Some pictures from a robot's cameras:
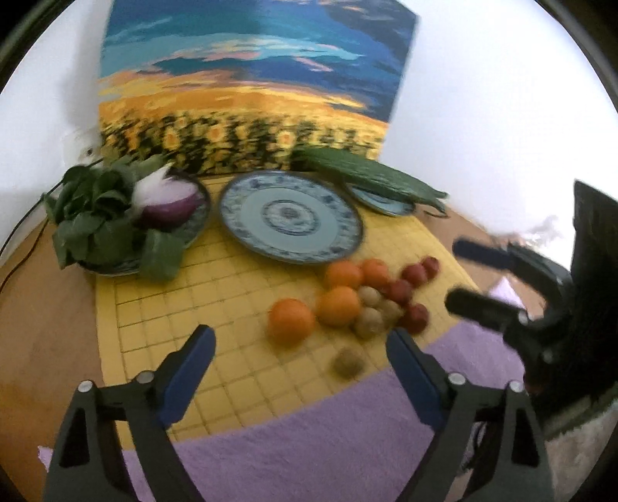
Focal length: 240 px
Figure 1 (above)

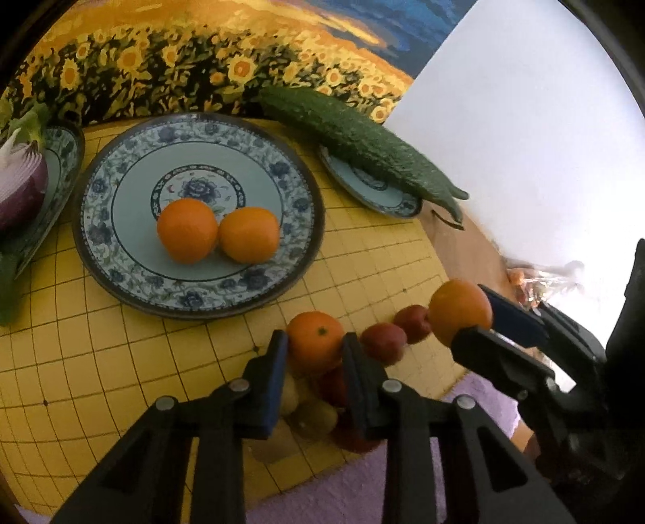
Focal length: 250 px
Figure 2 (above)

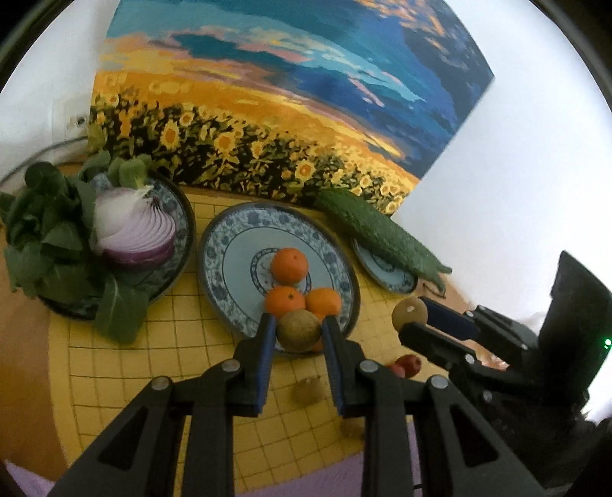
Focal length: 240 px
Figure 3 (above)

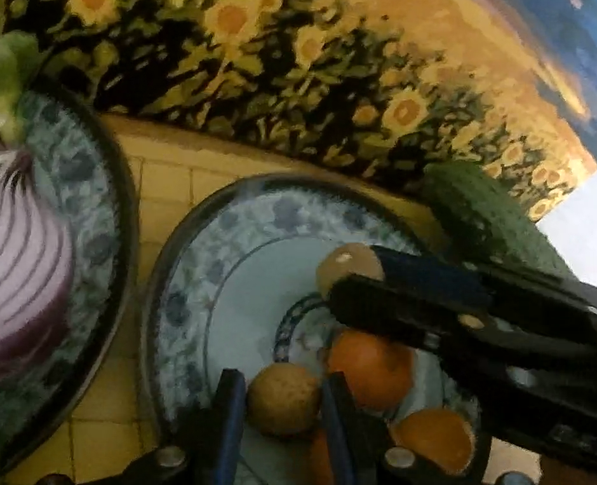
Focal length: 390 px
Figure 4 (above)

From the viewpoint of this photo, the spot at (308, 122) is 8.1 in away.
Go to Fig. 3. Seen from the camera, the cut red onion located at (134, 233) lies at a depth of 5.2 in.
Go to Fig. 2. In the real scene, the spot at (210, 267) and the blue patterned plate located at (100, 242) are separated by 2.8 in, point to point.
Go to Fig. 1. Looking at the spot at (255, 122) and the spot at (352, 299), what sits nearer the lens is the spot at (352, 299).
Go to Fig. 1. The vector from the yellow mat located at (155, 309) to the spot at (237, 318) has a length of 2.8 in.
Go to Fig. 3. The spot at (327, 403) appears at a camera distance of 7.2 in.
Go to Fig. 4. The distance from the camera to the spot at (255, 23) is 6.1 in.
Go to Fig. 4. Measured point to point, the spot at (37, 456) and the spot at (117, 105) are 6.2 in apart.
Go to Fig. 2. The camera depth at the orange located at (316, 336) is 4.6 in.
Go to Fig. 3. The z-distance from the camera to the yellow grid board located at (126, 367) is 4.9 in.
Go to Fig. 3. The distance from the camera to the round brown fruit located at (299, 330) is 4.6 in.
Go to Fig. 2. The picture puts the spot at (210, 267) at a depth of 5.3 in.
